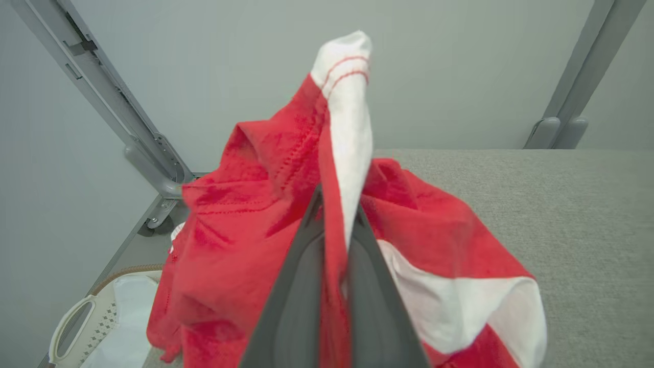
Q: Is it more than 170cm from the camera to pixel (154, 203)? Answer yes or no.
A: no
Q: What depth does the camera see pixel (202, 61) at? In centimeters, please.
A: ~50.2cm
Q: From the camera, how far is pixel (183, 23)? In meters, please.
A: ~0.452m
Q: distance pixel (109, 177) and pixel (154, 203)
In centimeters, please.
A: ~14.9cm
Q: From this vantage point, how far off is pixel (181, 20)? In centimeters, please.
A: ~44.9cm
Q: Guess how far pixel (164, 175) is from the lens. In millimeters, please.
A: ~711mm
